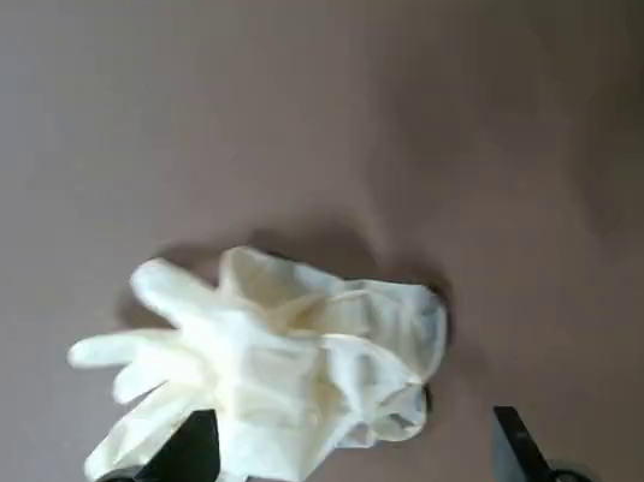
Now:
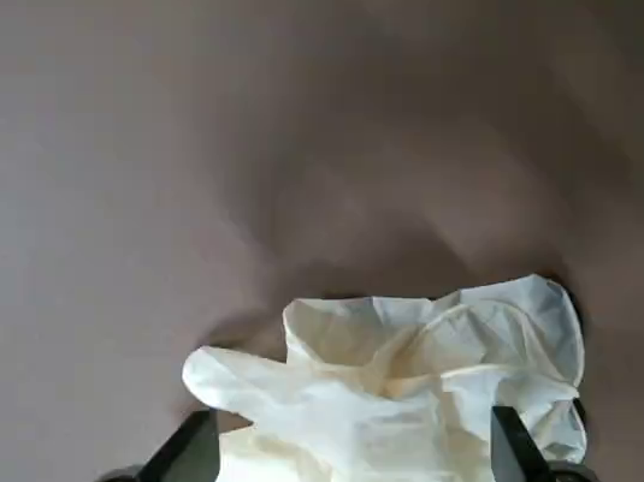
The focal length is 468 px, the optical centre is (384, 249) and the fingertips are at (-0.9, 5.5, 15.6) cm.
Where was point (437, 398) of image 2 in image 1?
[315, 349]
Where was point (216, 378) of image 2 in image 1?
[162, 284]
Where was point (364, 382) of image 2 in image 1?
[269, 320]
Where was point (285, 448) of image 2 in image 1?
[196, 352]
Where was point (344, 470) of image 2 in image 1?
[231, 378]
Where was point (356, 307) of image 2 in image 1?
[284, 266]
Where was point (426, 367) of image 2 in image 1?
[321, 326]
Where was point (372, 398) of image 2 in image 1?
[268, 333]
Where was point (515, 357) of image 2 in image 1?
[390, 341]
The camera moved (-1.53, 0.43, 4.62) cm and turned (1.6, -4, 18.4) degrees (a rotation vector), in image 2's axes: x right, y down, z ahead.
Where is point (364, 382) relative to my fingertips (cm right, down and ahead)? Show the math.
Match in image 1: (269, 320)
Lens distortion: small
Corrected for the turn = (269, 320) rotated by (-1.6, 4, -18.4) degrees = (332, 360)
Disparity in x = 332 - 364 = -32 px
Pixels from centre = 332 - 384 = -52 px
Depth = (focal length × move right - pixels from centre × move ahead) / disparity = (468 × (-1.53) - (-52) × 4.62) / (-32) = (-716.04 - (-240.24)) / (-32) = -475.8 / (-32) = 14.9 cm
Right of the camera = (x - centre x) × depth / focal length = (364 - 384) × 14.9 / 468 = -0.6 cm
Down from the camera = (y - centre y) × depth / focal length = (382 - 249) × 14.9 / 468 = 4.2 cm
Offset = (right, down, depth) - fingertips = (-0.6, 4.2, 14.9) - (-0.9, 5.5, 15.6) = (0.3, -1.3, -0.7) cm
Between the fingers? maybe
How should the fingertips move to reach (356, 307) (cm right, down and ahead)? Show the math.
Match in image 1: (284, 266)
Lens distortion: small
Corrected for the turn = (284, 266) rotated by (-1.6, 4, -18.4) degrees = (329, 304)
Disparity in x = 329 - 356 = -27 px
Pixels from centre = 329 - 384 = -55 px
Depth = (focal length × move right - pixels from centre × move ahead) / disparity = (468 × (-1.53) - (-55) × 4.62) / (-27) = (-716.04 - (-254.1)) / (-27) = -461.94 / (-27) = 17.1 cm
Right of the camera = (x - centre x) × depth / focal length = (356 - 384) × 17.1 / 468 = -1.0 cm
Down from the camera = (y - centre y) × depth / focal length = (307 - 249) × 17.1 / 468 = 2.1 cm
Offset = (right, down, depth) - fingertips = (-1.0, 2.1, 17.1) - (-0.9, 5.5, 15.6) = (-0.1, -3.4, 1.5) cm
Between the fingers? no
